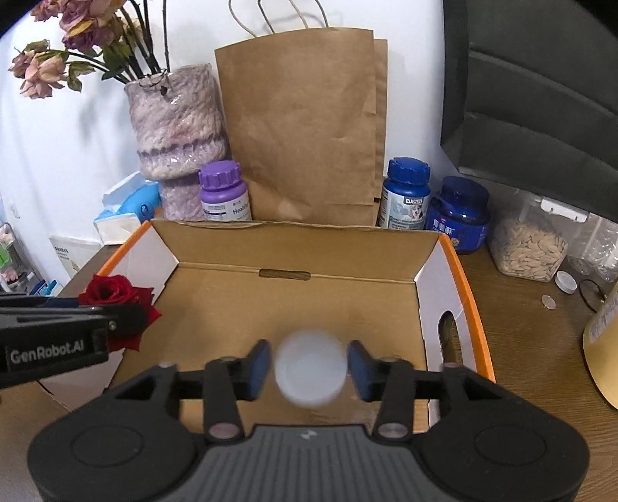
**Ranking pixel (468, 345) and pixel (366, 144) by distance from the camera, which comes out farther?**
Pixel (366, 144)

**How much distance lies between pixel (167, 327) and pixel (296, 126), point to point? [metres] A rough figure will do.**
0.26 metres

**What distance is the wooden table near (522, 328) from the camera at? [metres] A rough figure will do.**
0.25 metres

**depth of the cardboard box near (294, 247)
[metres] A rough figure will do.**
0.29 metres

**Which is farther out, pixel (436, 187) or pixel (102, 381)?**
Pixel (436, 187)

